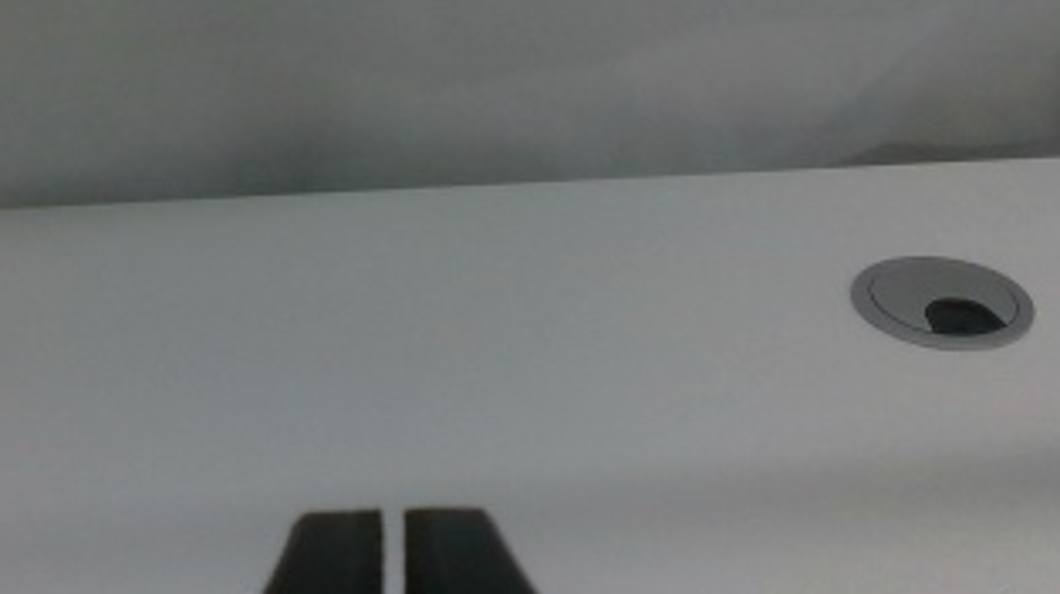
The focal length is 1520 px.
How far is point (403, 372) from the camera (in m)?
0.491
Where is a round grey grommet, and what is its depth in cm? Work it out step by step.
Pixel: (940, 302)
Edge pixels: (855, 303), (1031, 303)
Size in the image = 1031 − 855 = 176 px
Actual size ≈ 5.7 cm
Distance from the camera = focal length × actual size ÷ size in the image = 1520 × 5.7 ÷ 176 = 49.2 cm
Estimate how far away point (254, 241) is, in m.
0.568
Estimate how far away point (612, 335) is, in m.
0.504
